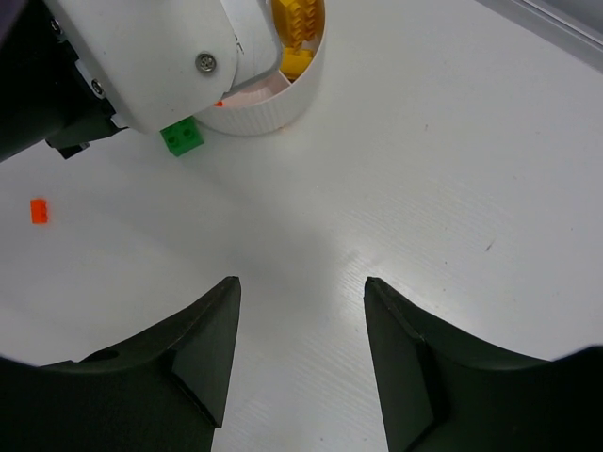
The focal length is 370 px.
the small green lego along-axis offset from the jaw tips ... 22.2 centimetres
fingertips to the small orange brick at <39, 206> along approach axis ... 17.9 centimetres
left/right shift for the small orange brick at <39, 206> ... left by 26.4 centimetres
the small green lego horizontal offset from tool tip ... left by 11.6 centimetres
